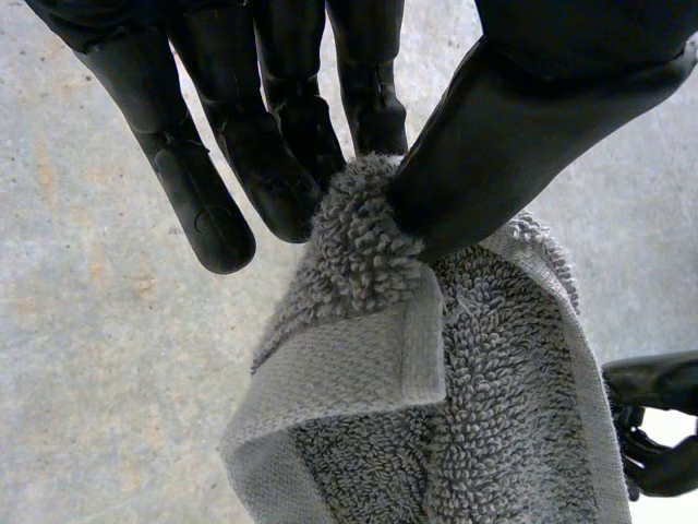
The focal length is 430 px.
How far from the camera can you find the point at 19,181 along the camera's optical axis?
23.35 inches

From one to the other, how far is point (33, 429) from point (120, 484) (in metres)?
0.13

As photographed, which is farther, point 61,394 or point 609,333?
point 609,333

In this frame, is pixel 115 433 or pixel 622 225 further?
pixel 622 225

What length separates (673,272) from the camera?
3.748ft

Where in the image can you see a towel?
[458,415]

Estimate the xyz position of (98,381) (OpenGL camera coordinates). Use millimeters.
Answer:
(-347, -160, -586)

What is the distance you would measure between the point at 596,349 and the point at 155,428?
3.031ft

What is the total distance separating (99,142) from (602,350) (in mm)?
1094

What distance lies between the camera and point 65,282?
0.59 metres

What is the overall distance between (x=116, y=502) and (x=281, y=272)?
0.40 meters

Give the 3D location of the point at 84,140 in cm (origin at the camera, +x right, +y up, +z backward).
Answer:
(-39.8, 18.8, -63.6)

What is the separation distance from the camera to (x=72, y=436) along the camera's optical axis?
563 mm

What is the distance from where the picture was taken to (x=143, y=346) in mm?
616

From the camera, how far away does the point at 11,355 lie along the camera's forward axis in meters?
0.55

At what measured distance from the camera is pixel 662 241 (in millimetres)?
1148

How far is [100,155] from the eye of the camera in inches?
25.25
